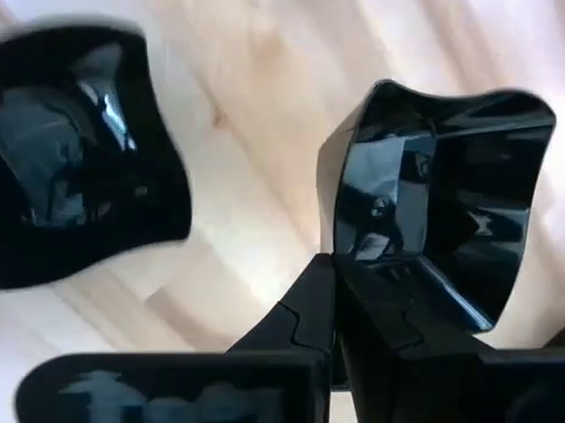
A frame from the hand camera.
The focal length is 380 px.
Between pixel <114, 373> and the raised-rim square plate at <443, 166>, what's the distance? Round it.
Answer:
About 6 in.
Give me the range from the camera to pixel <244, 267>. Round it.
Answer:
About 8 in.
What's the range from the camera to the raised-rim square plate at <443, 166>? Round it.
Answer:
About 6 in.
how far between pixel <102, 404> and pixel <61, 294>
Round it.
Answer:
About 7 in.
How far does the camera sit from pixel <61, 294>? Round it.
Answer:
About 7 in.
Which is closer to the camera if you compare pixel <102, 404> and pixel <544, 259>?
Answer:
Pixel <102, 404>.
